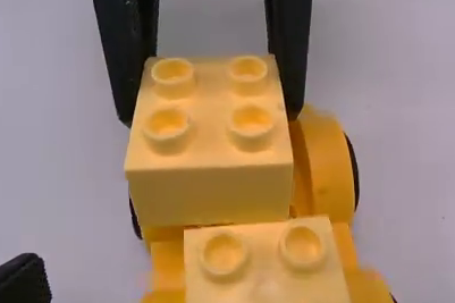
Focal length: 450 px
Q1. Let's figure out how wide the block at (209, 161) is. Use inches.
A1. The breadth of the block at (209, 161) is about 1.3 inches.

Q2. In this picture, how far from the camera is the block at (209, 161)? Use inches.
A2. The camera is separated from the block at (209, 161) by 3.4 inches.

